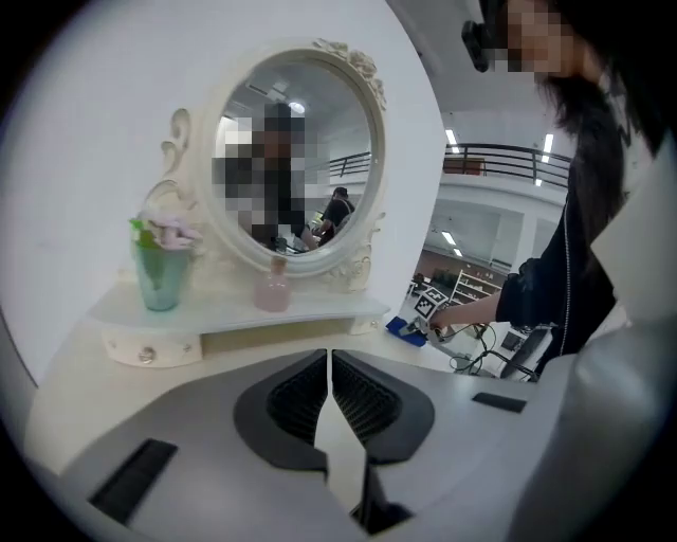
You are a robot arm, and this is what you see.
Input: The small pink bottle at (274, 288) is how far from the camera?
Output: roughly 30.2 cm
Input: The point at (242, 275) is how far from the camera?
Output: roughly 31.1 cm
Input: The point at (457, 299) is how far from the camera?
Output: roughly 463.5 cm
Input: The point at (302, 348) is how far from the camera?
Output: roughly 34.9 cm
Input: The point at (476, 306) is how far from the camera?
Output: roughly 34.3 cm
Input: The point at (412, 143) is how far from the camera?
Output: roughly 53.8 cm
